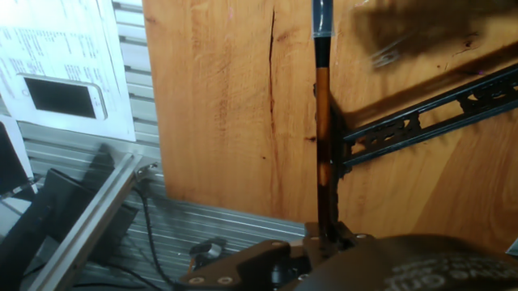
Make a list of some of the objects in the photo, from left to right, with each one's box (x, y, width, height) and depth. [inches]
1. white smartphone: [16, 74, 92, 46]; 22.8 in
2. black plastic part: [42, 169, 53, 73]; 28.6 in
3. black metal rail: [340, 64, 178, 111]; 14.1 in

